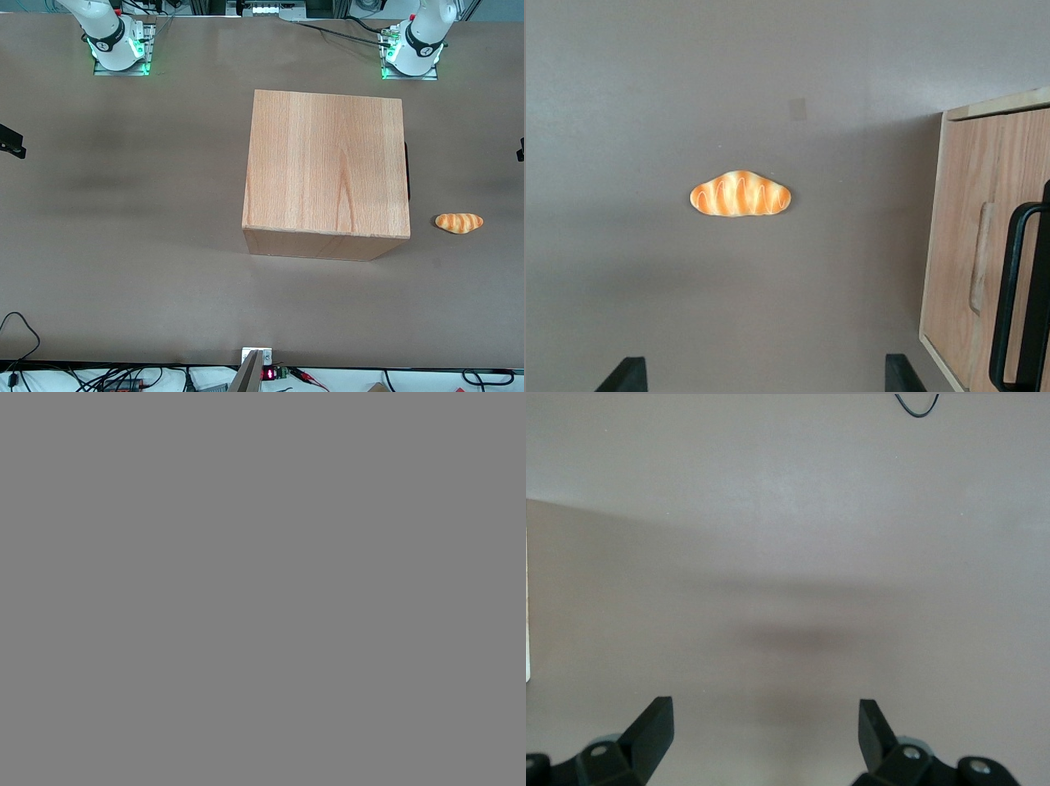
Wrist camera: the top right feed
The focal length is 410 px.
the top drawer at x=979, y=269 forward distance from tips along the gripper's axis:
27.0 cm
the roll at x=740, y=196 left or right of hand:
left
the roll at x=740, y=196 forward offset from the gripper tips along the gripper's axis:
38.7 cm
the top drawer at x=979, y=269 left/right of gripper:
right
